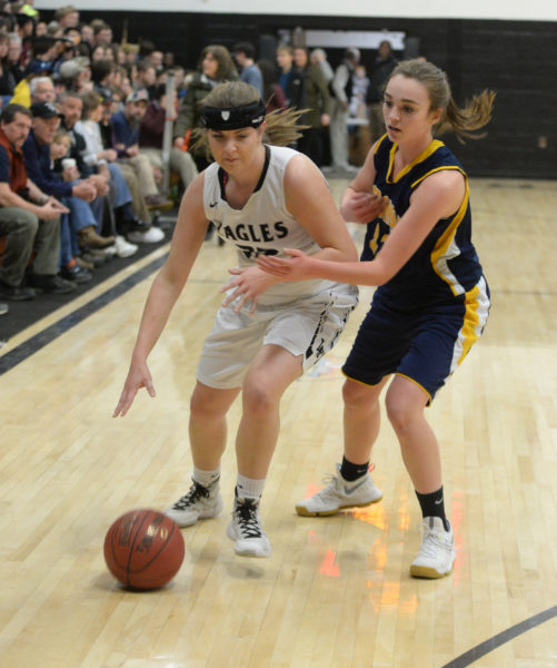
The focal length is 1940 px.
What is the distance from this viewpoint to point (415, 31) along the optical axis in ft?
103

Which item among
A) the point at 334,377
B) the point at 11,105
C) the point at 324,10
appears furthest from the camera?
the point at 324,10

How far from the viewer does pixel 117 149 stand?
19.5 m

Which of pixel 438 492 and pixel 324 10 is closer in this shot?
pixel 438 492

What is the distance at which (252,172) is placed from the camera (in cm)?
640

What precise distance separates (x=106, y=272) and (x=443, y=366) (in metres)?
10.0

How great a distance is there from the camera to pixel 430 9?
102 feet

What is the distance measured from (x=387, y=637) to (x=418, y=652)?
182 mm

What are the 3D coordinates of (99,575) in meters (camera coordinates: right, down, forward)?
(-0.60, 0.80, 6.49)

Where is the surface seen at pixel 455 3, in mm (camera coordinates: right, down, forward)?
(2841, -5298, 31195)

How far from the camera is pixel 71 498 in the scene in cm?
768

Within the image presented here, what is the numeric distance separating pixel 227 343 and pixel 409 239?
0.92 m

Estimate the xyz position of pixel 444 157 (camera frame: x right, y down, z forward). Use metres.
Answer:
(0.55, -0.58, 6.41)

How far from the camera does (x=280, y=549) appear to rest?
22.7ft

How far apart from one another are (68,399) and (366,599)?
4.06 metres

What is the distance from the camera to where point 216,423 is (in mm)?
6969

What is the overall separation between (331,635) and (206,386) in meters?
1.32

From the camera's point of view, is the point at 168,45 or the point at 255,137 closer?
the point at 255,137

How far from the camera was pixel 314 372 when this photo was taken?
11293 mm

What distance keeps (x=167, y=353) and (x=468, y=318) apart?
5.39 m

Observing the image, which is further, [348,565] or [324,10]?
[324,10]

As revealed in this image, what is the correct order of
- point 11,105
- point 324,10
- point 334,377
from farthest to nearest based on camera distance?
1. point 324,10
2. point 11,105
3. point 334,377

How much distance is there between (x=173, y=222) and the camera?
2101 cm
